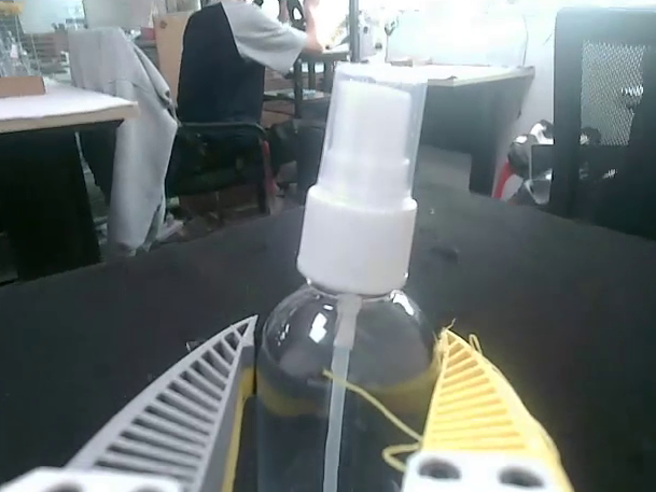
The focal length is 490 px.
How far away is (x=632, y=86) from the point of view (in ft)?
1.777

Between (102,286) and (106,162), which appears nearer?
(102,286)

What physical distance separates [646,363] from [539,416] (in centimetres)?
7.9

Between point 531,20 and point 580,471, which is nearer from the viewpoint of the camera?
point 580,471

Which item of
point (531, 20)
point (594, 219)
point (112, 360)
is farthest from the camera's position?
point (531, 20)

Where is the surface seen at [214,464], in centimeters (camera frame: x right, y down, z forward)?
(-2.0, 3.9, 8.9)

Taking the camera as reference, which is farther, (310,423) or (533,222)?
(533,222)

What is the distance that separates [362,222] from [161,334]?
0.220 meters

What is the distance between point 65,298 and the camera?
0.320 metres

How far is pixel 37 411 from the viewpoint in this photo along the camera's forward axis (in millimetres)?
229

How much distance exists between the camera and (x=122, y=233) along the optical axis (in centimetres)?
166.3

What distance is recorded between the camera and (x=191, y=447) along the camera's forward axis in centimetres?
8.7

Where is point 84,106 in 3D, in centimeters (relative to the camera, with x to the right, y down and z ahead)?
(-62.7, -36.1, 124.9)

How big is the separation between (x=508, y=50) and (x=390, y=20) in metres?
0.748

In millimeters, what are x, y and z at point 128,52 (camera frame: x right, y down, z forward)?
(-638, -621, 1551)

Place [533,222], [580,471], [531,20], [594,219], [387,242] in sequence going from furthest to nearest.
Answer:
[531,20] → [594,219] → [533,222] → [580,471] → [387,242]

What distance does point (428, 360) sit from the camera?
110 millimetres

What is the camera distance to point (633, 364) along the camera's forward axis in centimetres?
25.7

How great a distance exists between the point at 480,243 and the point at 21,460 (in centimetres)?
32.1

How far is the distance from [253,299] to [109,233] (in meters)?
1.555

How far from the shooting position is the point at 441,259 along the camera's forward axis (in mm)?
361

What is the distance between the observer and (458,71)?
7.394 ft

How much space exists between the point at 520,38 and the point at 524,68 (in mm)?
139
